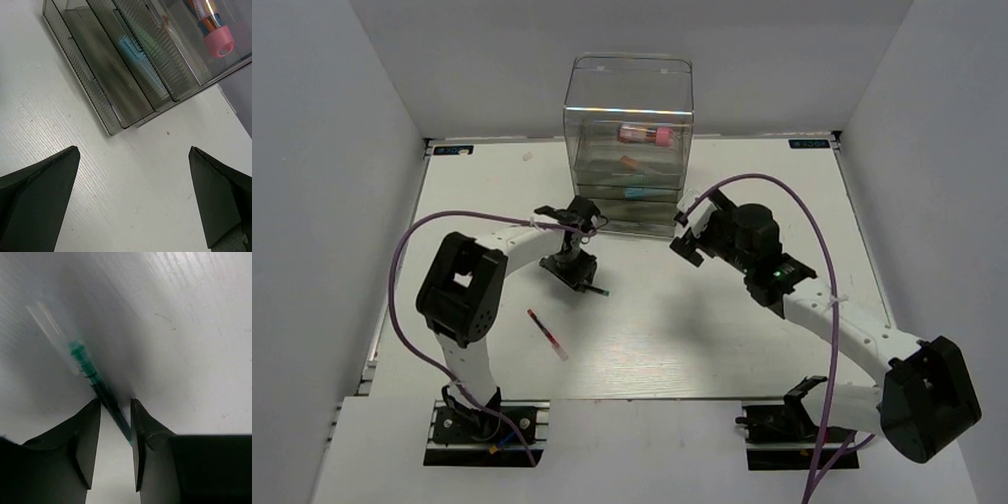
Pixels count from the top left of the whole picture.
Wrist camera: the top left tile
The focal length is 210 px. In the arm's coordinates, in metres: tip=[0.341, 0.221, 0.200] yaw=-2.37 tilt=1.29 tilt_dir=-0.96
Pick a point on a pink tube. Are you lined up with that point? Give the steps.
Pink tube: at (217, 38)
Where the gripper would land if it went straight down: (77, 179)
Offset right in the picture ~ 0.157 m
Offset up in the picture ~ 0.211 m
Picture right, in the arm's axes = (cos(yaw), sin(yaw)) = (cos(-2.37), sin(-2.37)) = (-0.717, -0.697)
Picture up, in the arm's axes = (-sin(yaw), cos(yaw)) = (0.697, -0.717)
Move = offset right * picture right + offset up * picture up = 0.157 * (-0.717, -0.697) + 0.211 * (0.697, -0.717) = (0.034, -0.261) m
New position = tip + move = (0.341, 0.221) + (0.034, -0.261) = (0.375, -0.040) m
Length of the move = sqrt(0.034**2 + (-0.261)**2) = 0.263 m
Lined up (within 0.02 m)? 0.263 >= 0.02, so no
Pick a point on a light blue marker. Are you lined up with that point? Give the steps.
Light blue marker: at (134, 55)
Where the gripper would land if it went straight down: (77, 179)
Offset right in the picture ~ 0.046 m
Offset up in the picture ~ 0.177 m
Picture right, in the arm's axes = (cos(yaw), sin(yaw)) = (cos(-2.37), sin(-2.37)) = (-0.717, -0.697)
Picture up, in the arm's axes = (-sin(yaw), cos(yaw)) = (0.697, -0.717)
Move = offset right * picture right + offset up * picture up = 0.046 * (-0.717, -0.697) + 0.177 * (0.697, -0.717) = (0.090, -0.159) m
New position = tip + move = (0.341, 0.221) + (0.090, -0.159) = (0.431, 0.062) m
Length of the move = sqrt(0.090**2 + (-0.159)**2) = 0.183 m
Lined up (within 0.02 m)? 0.183 >= 0.02, so no
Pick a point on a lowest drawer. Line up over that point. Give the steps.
Lowest drawer: at (87, 79)
Where the gripper would land if it went straight down: (77, 179)
Offset right in the picture ~ -0.010 m, after correcting for the viewing angle (in raw pixels, the point is right of the landing spot)
Offset up in the picture ~ 0.145 m
Picture right, in the arm's axes = (cos(yaw), sin(yaw)) = (cos(-2.37), sin(-2.37)) = (-0.717, -0.697)
Picture up, in the arm's axes = (-sin(yaw), cos(yaw)) = (0.697, -0.717)
Move = offset right * picture right + offset up * picture up = -0.010 * (-0.717, -0.697) + 0.145 * (0.697, -0.717) = (0.108, -0.097) m
New position = tip + move = (0.341, 0.221) + (0.108, -0.097) = (0.449, 0.124) m
Length of the move = sqrt(0.108**2 + (-0.097)**2) = 0.145 m
Already lined up (within 0.02 m)? 0.145 >= 0.02, so no
